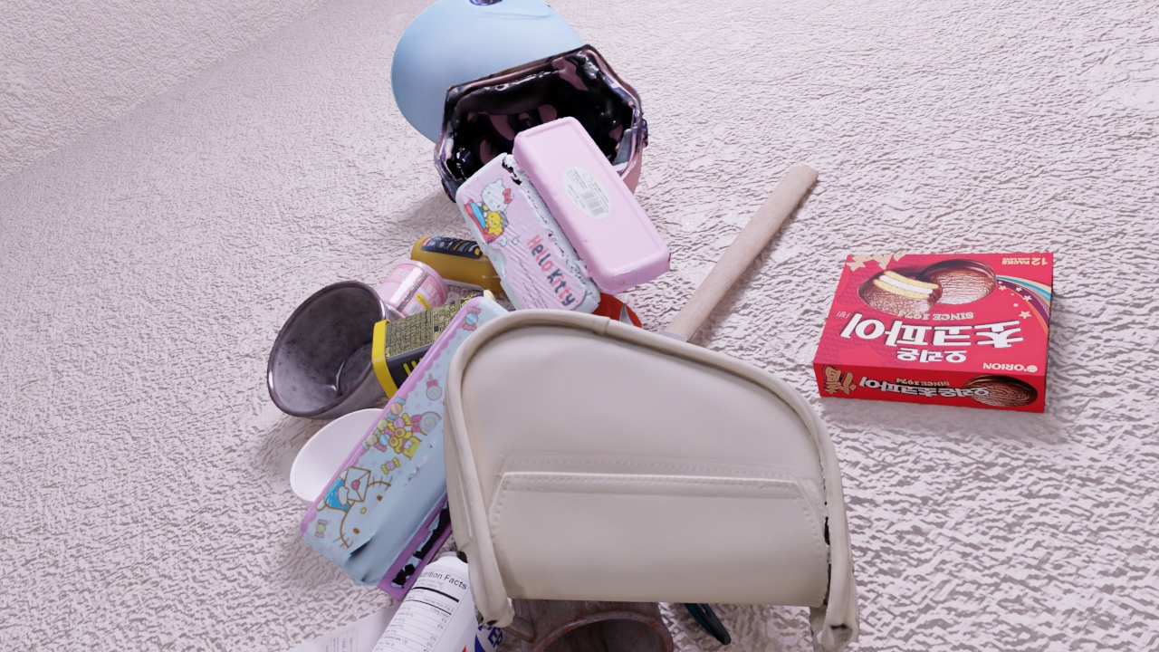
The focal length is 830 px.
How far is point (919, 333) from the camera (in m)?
0.618
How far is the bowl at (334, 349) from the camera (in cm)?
82.6
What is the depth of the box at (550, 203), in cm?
77.9
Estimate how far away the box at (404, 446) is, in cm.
61.3
